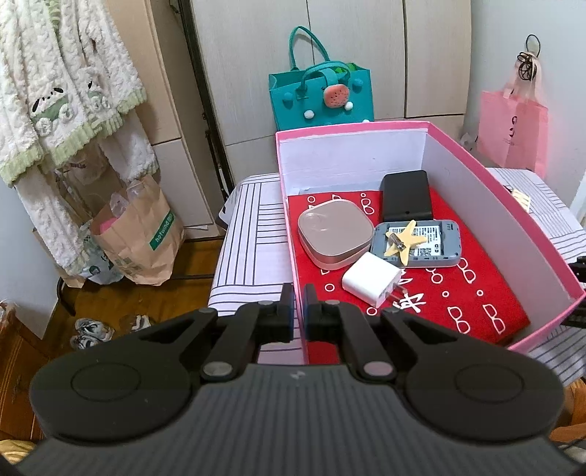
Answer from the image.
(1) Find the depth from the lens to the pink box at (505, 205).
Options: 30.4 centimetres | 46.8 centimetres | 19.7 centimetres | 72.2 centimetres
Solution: 19.7 centimetres
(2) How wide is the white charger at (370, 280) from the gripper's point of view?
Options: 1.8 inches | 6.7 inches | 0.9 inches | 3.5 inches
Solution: 1.8 inches
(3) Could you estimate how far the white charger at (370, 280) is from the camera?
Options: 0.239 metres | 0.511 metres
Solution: 0.239 metres
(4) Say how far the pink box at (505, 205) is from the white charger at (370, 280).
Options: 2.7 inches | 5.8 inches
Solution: 5.8 inches
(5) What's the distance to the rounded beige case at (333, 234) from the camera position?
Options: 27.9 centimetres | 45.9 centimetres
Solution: 27.9 centimetres
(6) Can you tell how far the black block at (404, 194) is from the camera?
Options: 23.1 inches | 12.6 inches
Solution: 12.6 inches
